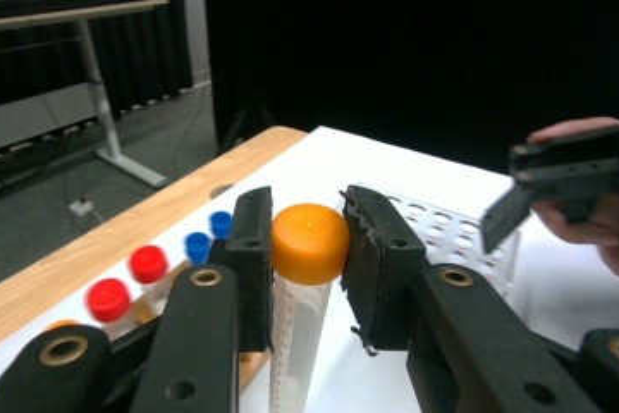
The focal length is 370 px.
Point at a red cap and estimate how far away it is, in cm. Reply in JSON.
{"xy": [148, 260], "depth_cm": 20.7}
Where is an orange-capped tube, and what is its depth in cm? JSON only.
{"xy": [301, 245], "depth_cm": 8.7}
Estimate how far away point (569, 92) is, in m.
0.840
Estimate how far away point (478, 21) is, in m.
0.899
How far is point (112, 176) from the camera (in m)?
1.699
